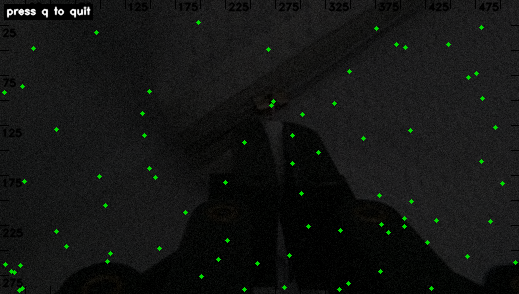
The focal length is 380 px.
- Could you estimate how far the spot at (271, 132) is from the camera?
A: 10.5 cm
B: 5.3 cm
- A: 10.5 cm
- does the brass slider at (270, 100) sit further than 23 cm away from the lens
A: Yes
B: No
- B: No
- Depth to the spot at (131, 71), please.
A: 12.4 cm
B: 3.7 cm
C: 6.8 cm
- A: 12.4 cm
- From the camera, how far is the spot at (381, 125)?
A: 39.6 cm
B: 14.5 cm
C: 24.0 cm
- B: 14.5 cm
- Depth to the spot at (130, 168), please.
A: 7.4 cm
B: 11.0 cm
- B: 11.0 cm
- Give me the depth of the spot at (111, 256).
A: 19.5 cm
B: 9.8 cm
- B: 9.8 cm
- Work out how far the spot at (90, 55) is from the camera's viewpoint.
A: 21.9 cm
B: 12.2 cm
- B: 12.2 cm
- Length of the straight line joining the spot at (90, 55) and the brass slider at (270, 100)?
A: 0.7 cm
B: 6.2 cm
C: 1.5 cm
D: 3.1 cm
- B: 6.2 cm
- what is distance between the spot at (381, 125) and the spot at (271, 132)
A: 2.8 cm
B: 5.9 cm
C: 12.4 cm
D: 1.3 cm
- B: 5.9 cm
